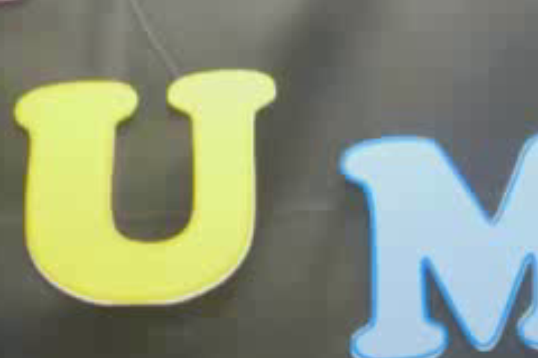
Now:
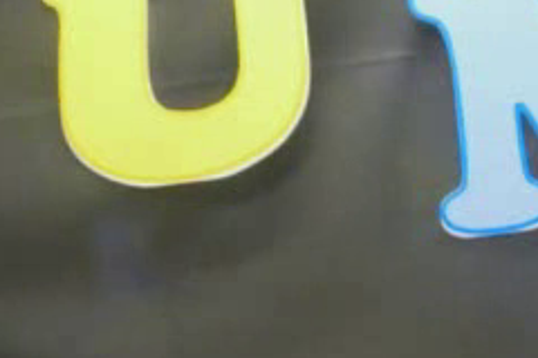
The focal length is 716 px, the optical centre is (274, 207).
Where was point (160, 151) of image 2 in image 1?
[117, 274]
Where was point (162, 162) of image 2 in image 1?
[118, 284]
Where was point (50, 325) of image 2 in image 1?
out of view
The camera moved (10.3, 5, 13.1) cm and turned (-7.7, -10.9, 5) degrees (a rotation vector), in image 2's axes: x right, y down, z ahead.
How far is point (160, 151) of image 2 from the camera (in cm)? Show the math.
Match in image 1: (117, 274)
Lens distortion: too large to triangulate
Depth by eye ≈ 80.6 cm
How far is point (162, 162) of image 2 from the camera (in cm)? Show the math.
Match in image 1: (118, 284)
Lens distortion: too large to triangulate
Depth by eye ≈ 80.5 cm
